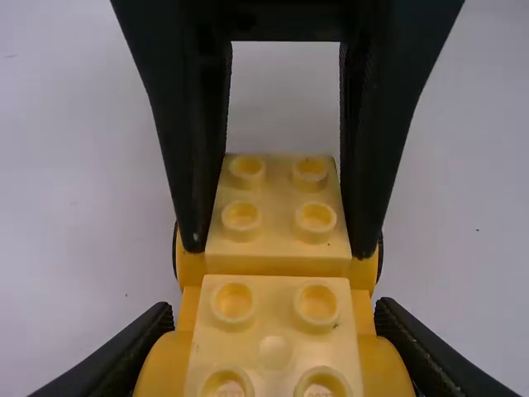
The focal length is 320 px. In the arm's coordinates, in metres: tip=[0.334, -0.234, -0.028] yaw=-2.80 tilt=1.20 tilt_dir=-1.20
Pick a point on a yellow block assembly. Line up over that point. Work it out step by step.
Yellow block assembly: pixel (277, 298)
Spot straight below the gripper: (273, 318)
Offset right in the picture ~ 0.003 m
Offset up in the picture ~ -0.009 m (measured in the arm's xy plane; from this camera angle, the point appears above the landing spot)
Picture right, in the arm's axes = (cos(yaw), sin(yaw)) = (cos(-2.80), sin(-2.80)) = (-0.942, -0.335)
Picture up, in the arm's axes = (-sin(yaw), cos(yaw)) = (0.335, -0.942)
Move = offset right * picture right + offset up * picture up = 0.003 * (-0.942, -0.335) + (-0.009) * (0.335, -0.942) = (-0.006, 0.007) m
Goal = tip + move = (0.334, -0.234) + (-0.006, 0.007) = (0.328, -0.227) m
Length of the move = sqrt((-0.006)**2 + 0.007**2) = 0.009 m
Lined up already (within 0.02 m)? 0.009 < 0.02, so yes
